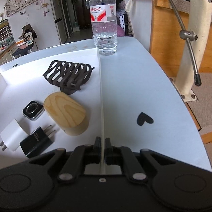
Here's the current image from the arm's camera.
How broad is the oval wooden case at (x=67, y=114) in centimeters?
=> 4.6
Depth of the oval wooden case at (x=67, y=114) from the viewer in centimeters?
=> 17.7
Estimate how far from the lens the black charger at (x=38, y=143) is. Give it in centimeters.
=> 15.2
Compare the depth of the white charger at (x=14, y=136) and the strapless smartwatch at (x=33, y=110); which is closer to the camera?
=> white charger
